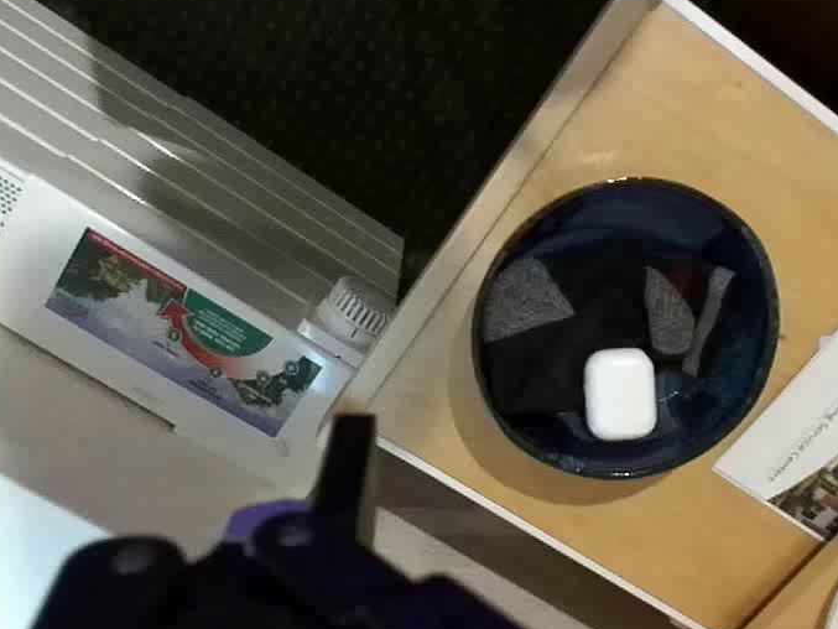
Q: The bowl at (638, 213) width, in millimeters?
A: about 195 mm
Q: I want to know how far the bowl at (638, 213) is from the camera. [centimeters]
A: about 57.9 cm
